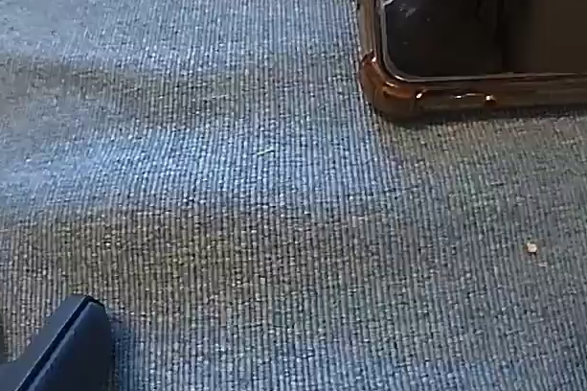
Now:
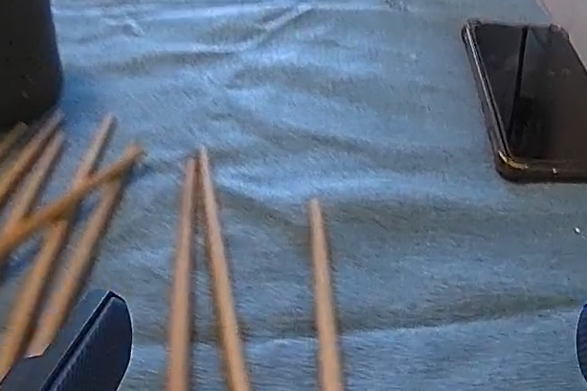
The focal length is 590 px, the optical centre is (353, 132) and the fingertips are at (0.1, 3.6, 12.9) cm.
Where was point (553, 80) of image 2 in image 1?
out of view
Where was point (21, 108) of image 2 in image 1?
out of view
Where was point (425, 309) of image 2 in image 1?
out of view
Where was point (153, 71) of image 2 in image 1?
out of view
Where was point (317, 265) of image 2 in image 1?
out of view
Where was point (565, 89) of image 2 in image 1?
out of view
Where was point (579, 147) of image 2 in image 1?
[558, 36]
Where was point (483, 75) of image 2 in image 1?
out of view
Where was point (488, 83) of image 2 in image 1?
out of view
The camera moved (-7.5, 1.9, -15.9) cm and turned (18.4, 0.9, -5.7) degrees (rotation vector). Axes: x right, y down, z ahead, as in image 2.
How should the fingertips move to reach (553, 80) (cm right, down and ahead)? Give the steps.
Match in image 1: out of view, so can't triangulate
Depth ≈ 35.7 cm
Right of the camera ≈ 12.7 cm
Down from the camera ≈ -3.3 cm
Offset = (right, down, depth) − fingertips = (12.7, -3.3, 35.7) − (0.1, 3.6, 12.9) = (12.6, -6.9, 22.8) cm
Between the fingers? no
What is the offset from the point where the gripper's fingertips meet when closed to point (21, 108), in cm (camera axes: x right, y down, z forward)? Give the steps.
Match in image 1: out of view, so can't triangulate
Depth ≈ 29.2 cm
Right of the camera ≈ -18.5 cm
Down from the camera ≈ -1.3 cm
Offset = (right, down, depth) − fingertips = (-18.5, -1.3, 29.2) − (0.1, 3.6, 12.9) = (-18.6, -4.9, 16.3) cm
Between the fingers? no
